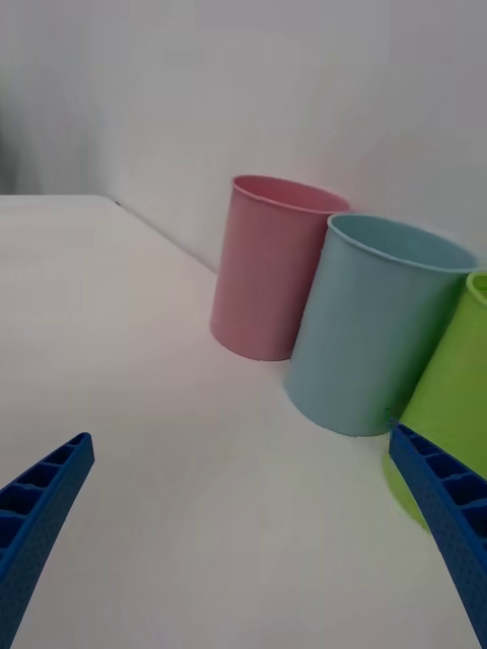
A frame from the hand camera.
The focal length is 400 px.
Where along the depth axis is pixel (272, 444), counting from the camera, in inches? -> 17.5 inches
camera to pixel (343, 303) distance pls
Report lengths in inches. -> 16.2 inches
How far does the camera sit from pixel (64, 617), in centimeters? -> 26.9 centimeters
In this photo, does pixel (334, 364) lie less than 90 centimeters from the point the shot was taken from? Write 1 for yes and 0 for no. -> 1
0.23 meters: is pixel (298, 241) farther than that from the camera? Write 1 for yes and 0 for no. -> 1
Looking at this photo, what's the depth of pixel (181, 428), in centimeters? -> 43.7 centimeters
